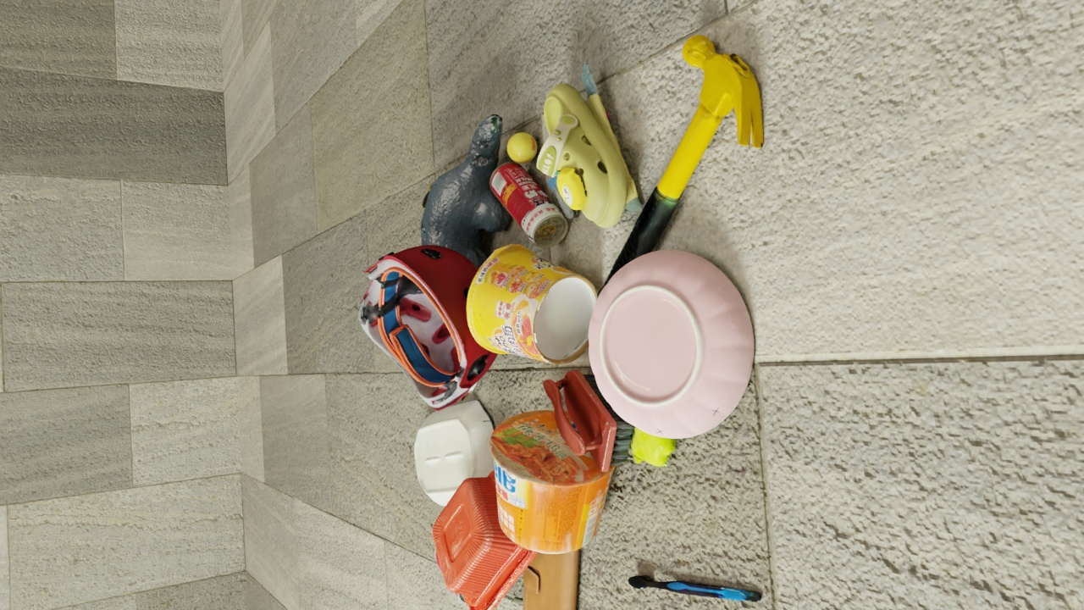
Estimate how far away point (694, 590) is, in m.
0.800
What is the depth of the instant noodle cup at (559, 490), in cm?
90.9
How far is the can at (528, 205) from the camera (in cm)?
101.1
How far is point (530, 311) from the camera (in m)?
0.878
